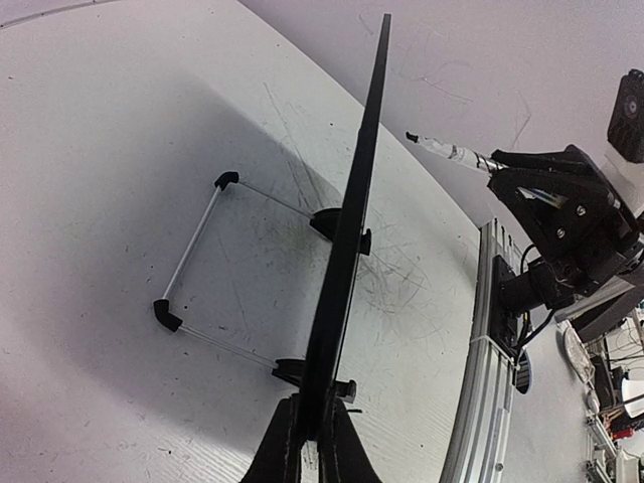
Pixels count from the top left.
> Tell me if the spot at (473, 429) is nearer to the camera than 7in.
no
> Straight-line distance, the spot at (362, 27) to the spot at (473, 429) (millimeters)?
642mm
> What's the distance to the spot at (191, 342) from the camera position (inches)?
9.0in
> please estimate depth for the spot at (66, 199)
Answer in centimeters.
21.9cm
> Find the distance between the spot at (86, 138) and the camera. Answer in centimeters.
25.1cm
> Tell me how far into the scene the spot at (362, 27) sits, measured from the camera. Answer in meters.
0.532m
